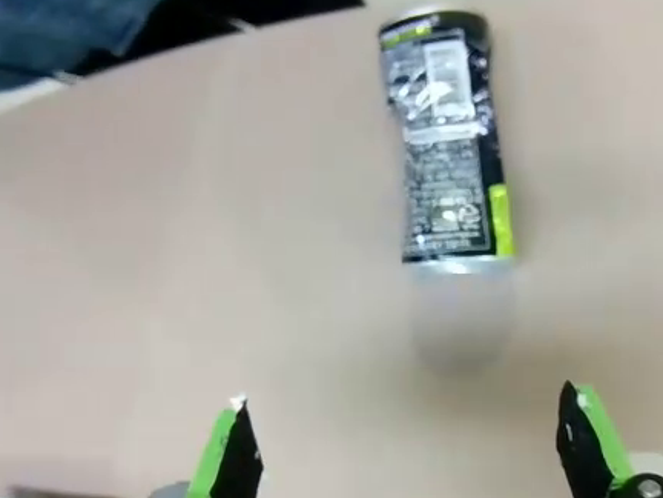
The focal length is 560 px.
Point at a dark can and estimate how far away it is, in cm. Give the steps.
Position in the image: (436, 53)
Opposite edges: (404, 145), (497, 135)
Size in pixels = √((497 - 404)² + (145 - 135)²) = 94 px
Actual size ≈ 3.8 cm
Depth = focal length · actual size / size in pixels = 560 · 3.8 / 94 = 22.6 cm
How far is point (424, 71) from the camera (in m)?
0.216
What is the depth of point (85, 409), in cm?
28.0
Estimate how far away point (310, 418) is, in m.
0.253
